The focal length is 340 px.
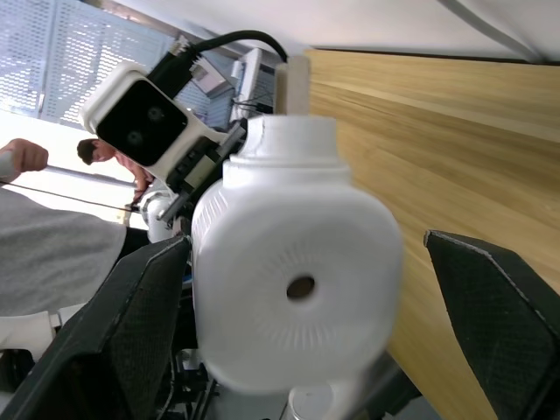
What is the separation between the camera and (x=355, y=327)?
0.101 m

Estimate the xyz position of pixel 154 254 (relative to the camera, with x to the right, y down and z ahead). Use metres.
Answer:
(-0.029, 0.011, 0.079)

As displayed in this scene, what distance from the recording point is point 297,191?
0.287 feet

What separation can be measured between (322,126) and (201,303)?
5.8 centimetres

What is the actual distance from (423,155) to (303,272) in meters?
0.294

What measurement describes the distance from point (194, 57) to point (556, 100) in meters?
0.259

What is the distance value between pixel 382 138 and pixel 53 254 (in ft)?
2.535

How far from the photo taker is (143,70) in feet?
0.634

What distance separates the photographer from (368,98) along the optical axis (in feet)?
1.416

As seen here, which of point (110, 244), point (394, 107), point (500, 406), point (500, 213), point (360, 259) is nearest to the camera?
point (500, 406)

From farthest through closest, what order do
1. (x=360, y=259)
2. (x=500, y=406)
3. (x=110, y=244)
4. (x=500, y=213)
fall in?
(x=110, y=244) > (x=500, y=213) > (x=360, y=259) > (x=500, y=406)

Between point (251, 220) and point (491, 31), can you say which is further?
point (491, 31)

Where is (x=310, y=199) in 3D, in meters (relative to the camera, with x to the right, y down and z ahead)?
(0.007, -0.002, 0.086)

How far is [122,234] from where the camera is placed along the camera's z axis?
2.894 ft

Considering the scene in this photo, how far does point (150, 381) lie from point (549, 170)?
291 millimetres

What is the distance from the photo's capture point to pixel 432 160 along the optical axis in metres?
0.334

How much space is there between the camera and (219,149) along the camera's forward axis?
202 millimetres

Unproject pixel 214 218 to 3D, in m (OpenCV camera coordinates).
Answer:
(-0.018, 0.003, 0.092)

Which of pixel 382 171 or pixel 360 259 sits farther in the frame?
pixel 382 171

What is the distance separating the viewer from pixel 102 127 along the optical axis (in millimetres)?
186

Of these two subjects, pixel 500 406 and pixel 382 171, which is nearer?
pixel 500 406

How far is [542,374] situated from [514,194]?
9.79 inches

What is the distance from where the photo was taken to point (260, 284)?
92 millimetres
